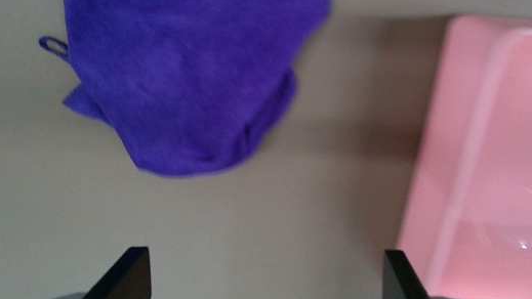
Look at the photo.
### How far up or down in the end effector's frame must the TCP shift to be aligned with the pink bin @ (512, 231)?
84mm down

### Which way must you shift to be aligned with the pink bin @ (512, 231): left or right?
Right

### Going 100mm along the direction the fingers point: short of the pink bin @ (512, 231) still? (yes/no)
Yes

